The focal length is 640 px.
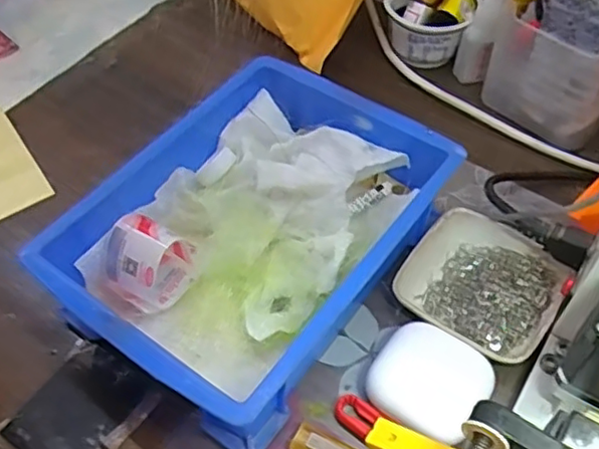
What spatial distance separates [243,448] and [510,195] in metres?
0.287

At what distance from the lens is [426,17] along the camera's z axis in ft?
1.865

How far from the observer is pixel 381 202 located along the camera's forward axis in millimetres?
468

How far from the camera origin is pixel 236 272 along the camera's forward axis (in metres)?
0.422

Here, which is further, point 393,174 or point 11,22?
point 11,22

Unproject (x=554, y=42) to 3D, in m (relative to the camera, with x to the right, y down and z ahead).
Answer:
(0.190, -0.135, 0.483)

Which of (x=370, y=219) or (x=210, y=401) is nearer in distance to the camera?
(x=210, y=401)

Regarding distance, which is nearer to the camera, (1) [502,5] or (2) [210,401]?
(2) [210,401]

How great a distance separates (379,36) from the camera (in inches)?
24.00

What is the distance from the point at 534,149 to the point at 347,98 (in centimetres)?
17.6

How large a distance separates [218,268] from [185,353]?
6.3 cm

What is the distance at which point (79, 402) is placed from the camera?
39.8cm

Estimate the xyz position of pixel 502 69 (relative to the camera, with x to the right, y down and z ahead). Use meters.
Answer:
(0.168, -0.129, 0.538)

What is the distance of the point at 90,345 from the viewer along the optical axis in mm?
426

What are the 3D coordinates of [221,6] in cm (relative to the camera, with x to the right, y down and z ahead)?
(-8.1, -22.5, 66.2)

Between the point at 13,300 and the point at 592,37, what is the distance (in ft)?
1.482

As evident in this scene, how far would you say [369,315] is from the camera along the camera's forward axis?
442 millimetres

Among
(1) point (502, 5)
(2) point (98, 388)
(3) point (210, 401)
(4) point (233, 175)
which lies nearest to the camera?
(3) point (210, 401)

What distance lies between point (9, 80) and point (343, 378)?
0.413m

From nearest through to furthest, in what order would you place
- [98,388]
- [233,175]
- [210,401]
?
[210,401], [98,388], [233,175]

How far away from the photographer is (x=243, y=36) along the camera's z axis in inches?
25.89

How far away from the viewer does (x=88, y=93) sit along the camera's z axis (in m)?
0.571

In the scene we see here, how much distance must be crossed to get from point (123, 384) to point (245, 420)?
11.9 cm
